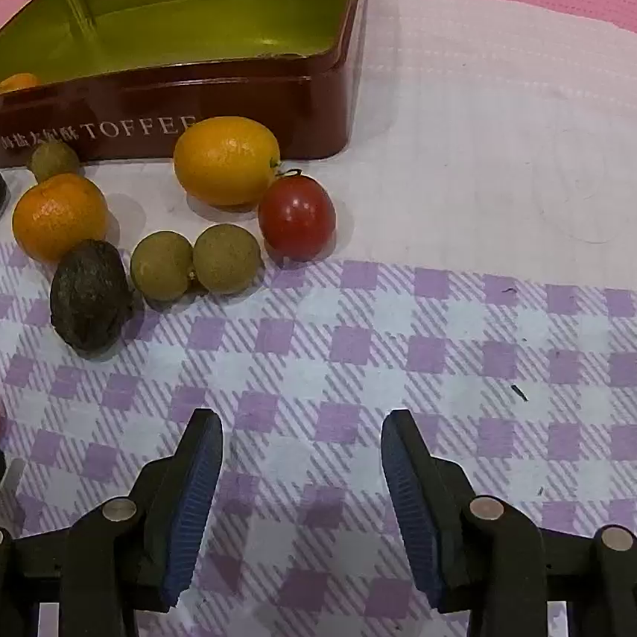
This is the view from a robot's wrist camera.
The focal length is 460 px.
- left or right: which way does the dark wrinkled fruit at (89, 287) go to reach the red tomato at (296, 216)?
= right
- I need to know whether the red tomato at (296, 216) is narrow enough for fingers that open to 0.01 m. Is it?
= no
